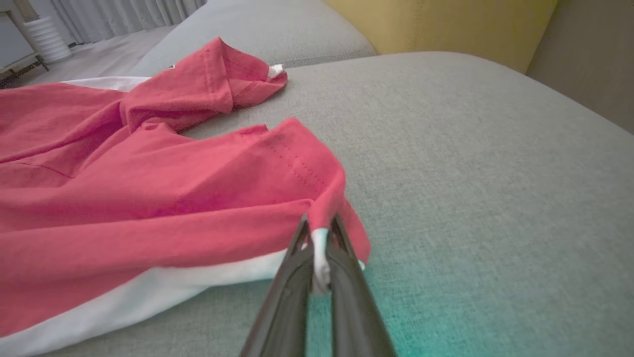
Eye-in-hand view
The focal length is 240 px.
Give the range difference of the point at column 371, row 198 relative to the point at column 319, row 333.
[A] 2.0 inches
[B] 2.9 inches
A

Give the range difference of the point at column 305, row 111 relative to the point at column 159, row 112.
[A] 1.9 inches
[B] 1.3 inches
A

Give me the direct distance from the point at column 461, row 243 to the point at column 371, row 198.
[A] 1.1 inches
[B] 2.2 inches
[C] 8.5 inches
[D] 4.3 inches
B

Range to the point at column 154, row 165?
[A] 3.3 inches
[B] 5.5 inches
B

